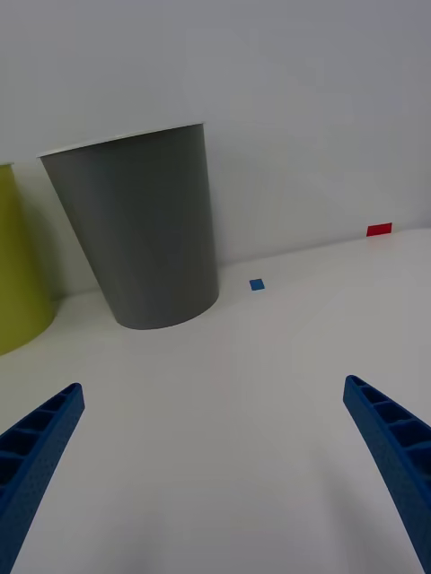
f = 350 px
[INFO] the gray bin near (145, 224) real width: 6 inches
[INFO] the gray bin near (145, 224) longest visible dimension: 9 inches
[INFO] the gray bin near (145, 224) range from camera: 15 inches
